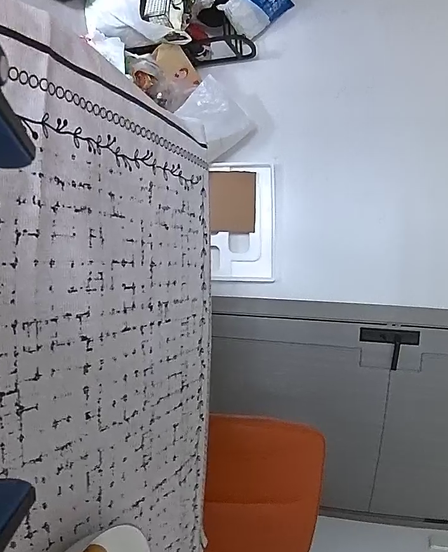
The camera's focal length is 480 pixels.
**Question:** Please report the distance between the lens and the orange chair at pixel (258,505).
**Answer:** 0.9 m

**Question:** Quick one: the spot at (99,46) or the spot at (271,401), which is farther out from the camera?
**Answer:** The spot at (271,401)

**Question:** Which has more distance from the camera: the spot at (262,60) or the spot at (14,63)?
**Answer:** The spot at (262,60)

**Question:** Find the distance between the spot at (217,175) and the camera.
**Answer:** 1.8 m

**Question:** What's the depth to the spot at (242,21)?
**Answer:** 1.7 m

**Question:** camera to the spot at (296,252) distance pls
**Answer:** 1.8 m

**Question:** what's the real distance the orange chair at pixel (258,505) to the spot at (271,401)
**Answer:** 0.9 m

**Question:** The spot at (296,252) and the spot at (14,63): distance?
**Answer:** 1.6 m

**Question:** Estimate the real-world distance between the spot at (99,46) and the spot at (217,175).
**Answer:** 0.7 m

